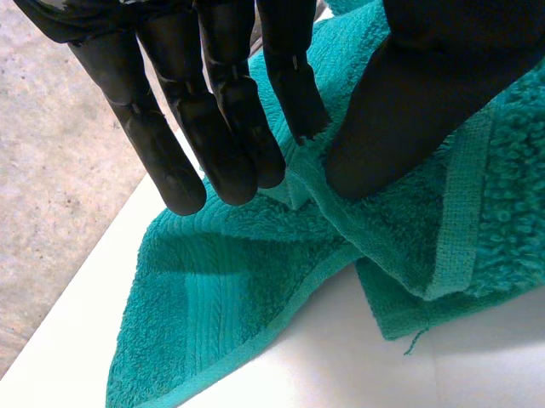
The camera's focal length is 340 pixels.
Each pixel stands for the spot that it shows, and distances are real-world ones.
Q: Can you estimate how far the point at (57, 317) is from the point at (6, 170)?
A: 25.5 centimetres.
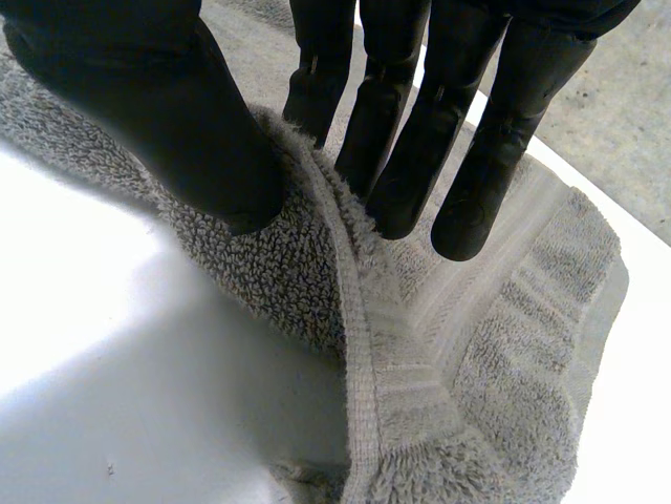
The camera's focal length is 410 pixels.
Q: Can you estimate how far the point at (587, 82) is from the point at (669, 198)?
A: 18.5 centimetres.
